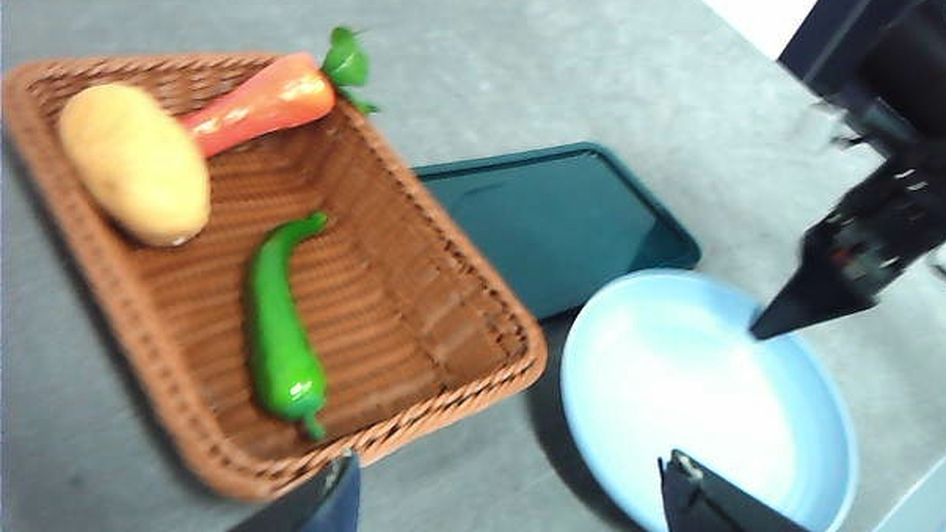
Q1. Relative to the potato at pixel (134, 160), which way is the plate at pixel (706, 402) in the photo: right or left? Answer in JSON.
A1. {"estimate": "right"}

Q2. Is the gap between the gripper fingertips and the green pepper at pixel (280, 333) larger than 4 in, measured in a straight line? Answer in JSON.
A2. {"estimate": true}

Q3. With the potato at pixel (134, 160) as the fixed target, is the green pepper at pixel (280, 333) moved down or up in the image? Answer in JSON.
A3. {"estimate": "up"}

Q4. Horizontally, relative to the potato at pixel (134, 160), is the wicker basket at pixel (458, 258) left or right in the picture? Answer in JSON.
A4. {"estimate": "right"}

